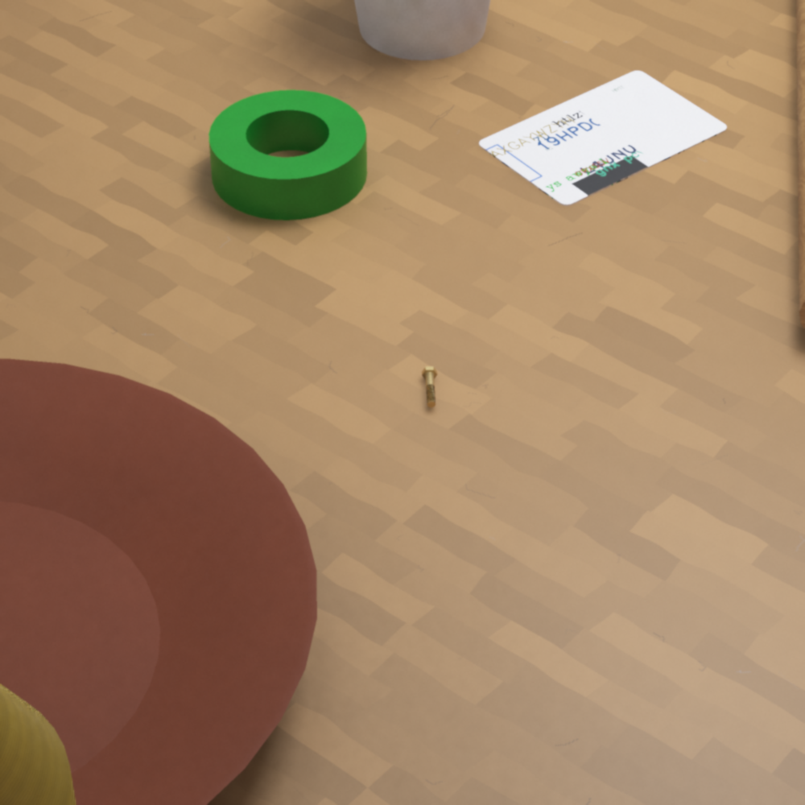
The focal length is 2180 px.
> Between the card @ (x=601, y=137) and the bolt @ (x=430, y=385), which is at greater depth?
card
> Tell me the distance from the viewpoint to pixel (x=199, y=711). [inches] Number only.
24.6
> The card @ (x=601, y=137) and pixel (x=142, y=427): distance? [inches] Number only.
9.9
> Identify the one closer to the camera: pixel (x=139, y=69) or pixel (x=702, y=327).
pixel (x=702, y=327)
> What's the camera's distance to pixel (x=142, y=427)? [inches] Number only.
27.9
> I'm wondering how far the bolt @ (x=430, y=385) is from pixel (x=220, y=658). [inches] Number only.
5.8
